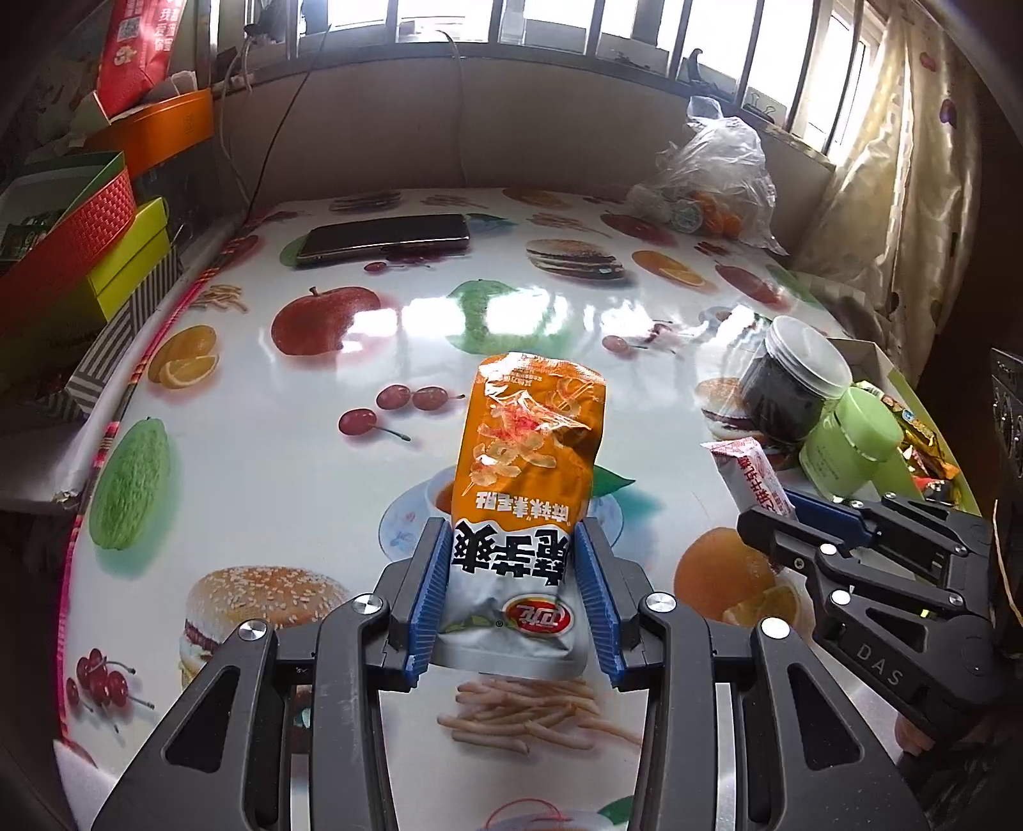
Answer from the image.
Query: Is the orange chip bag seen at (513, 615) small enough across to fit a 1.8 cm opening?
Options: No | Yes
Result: No
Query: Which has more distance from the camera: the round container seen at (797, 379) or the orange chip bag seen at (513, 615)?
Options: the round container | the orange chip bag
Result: the round container
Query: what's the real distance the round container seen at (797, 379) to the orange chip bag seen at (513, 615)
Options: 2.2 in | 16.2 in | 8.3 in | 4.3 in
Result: 8.3 in
